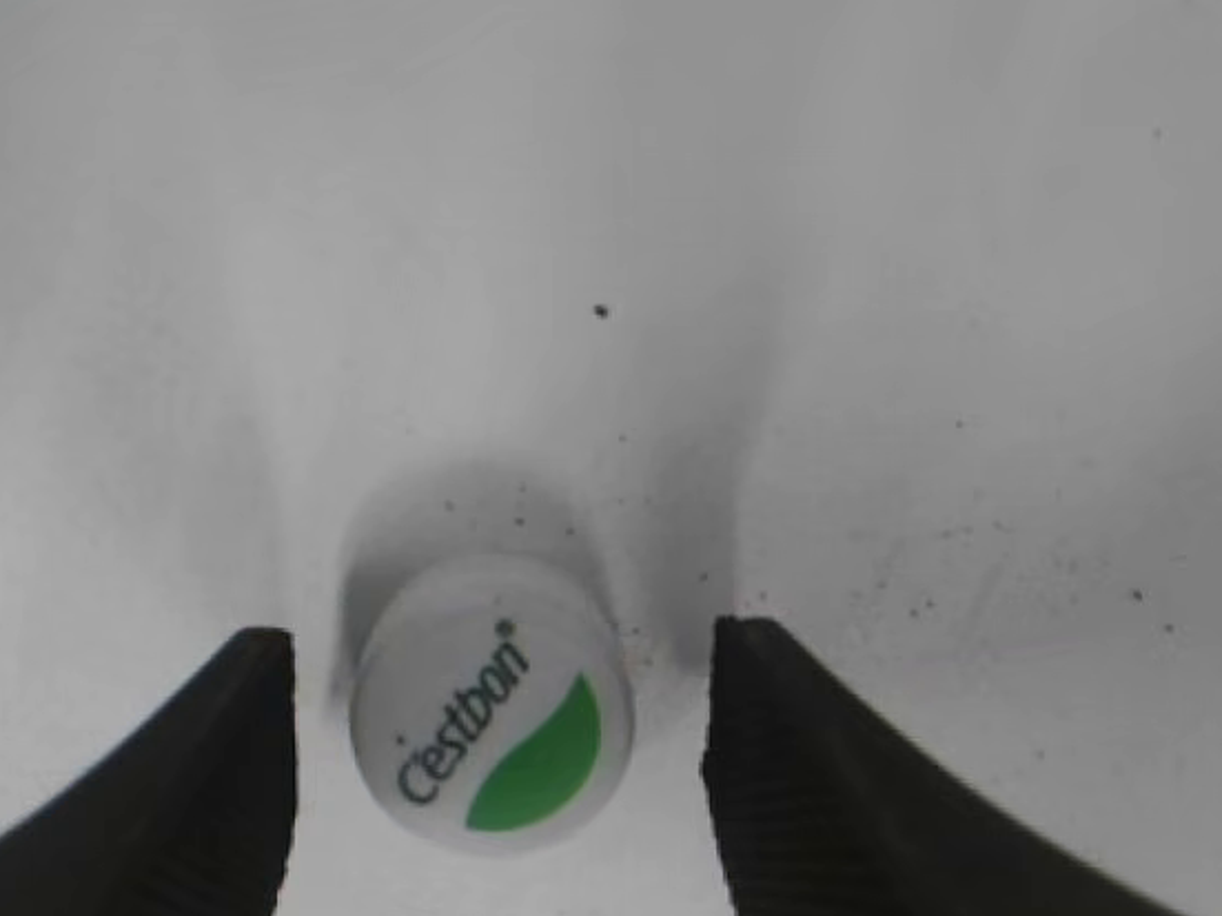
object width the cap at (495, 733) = 2.9 cm.
